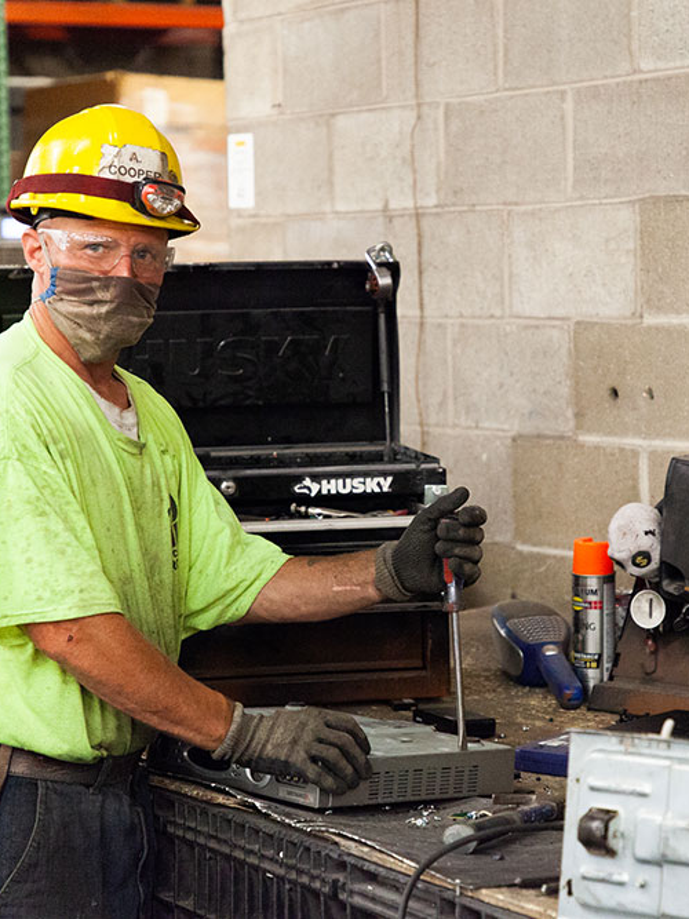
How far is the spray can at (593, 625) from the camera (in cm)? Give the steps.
Edge pixels: (590, 537), (590, 694)
True size parallel to the image plane ≈ 28.6 cm
Size in pixels = 694 − 537 = 157 px
Focal length ≈ 1630 px
Distance = focal length × true size ÷ size in pixels = 1630 × 28.6 ÷ 157 = 296.9 cm
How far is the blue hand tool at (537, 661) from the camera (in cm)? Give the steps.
Edge pixels: (534, 601), (561, 708)
True size parallel to the image plane ≈ 20.7 cm
Size in pixels = √((561 − 534)² + (708 − 601)²) = 110 px
Distance = focal length × true size ÷ size in pixels = 1630 × 20.7 ÷ 110 = 306.7 cm
